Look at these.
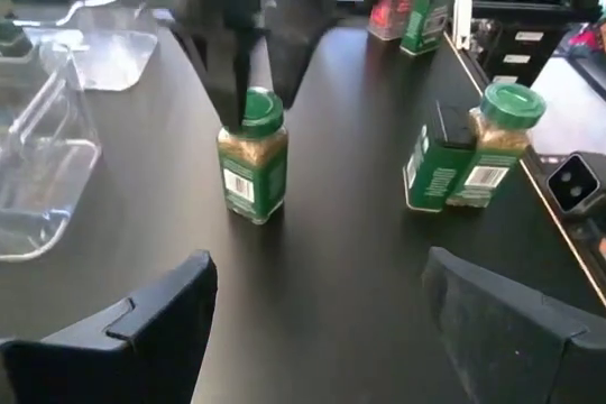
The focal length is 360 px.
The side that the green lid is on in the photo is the right.
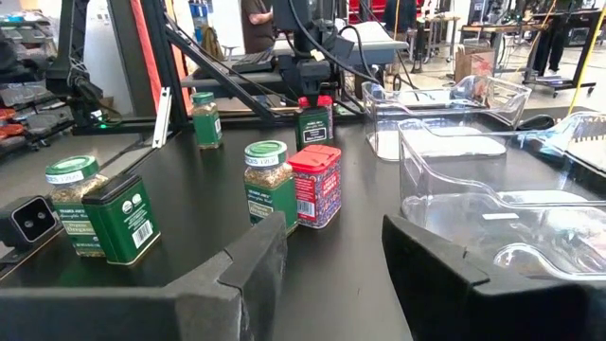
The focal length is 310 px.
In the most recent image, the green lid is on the left.
